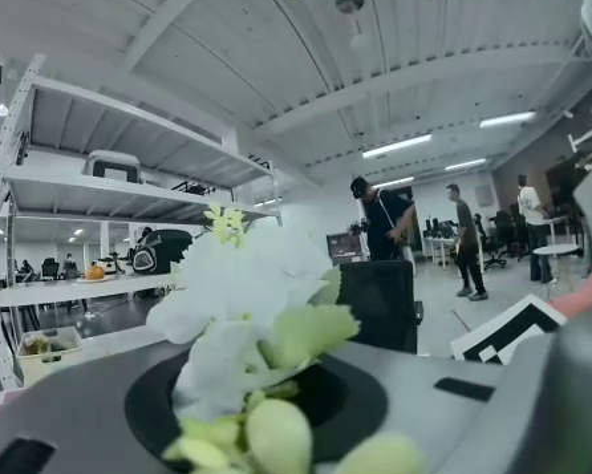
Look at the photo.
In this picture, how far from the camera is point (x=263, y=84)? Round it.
Somewhere near 194 centimeters.
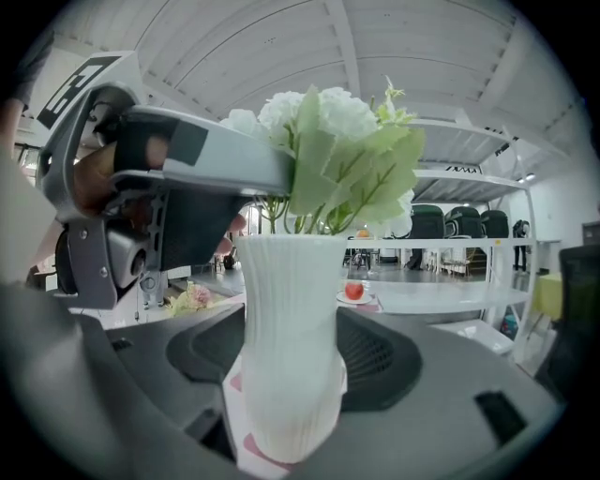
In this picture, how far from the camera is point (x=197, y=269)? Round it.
Somewhere near 304 centimeters.
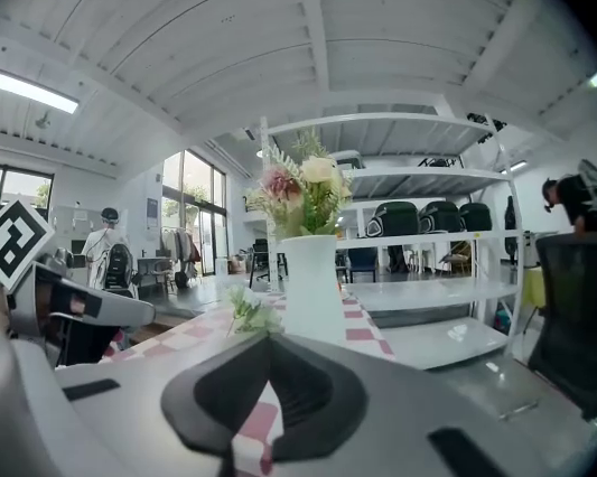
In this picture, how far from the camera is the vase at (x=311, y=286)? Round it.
Somewhere near 21 centimeters.
